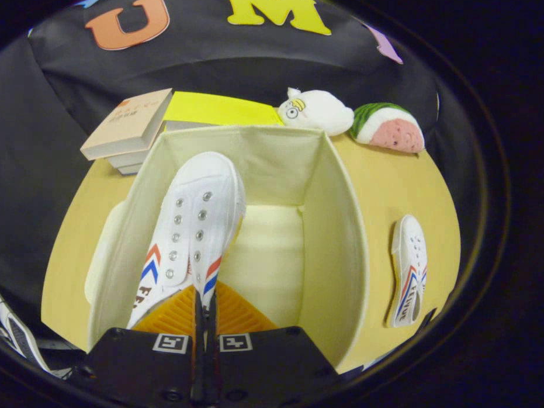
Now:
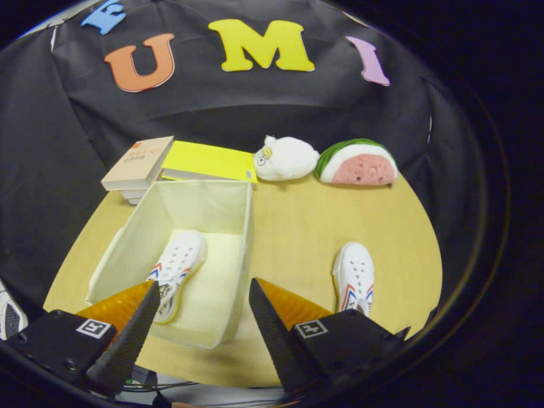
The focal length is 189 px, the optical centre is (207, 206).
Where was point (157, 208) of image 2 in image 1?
[169, 174]
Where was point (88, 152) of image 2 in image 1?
[67, 124]
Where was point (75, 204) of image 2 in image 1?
[57, 186]
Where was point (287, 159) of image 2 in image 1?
[324, 113]
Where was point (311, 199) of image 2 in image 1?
[349, 162]
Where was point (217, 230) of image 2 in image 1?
[255, 202]
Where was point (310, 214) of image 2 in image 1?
[355, 180]
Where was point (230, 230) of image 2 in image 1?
[274, 202]
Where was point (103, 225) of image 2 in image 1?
[90, 208]
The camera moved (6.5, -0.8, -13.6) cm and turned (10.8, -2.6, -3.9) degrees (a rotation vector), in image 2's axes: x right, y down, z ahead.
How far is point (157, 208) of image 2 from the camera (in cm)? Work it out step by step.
In image 1: (169, 174)
Lens distortion: too large to triangulate
Estimated depth ~ 36.3 cm
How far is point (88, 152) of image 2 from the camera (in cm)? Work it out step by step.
In image 1: (67, 124)
Lens distortion: too large to triangulate
Estimated depth ~ 78.4 cm
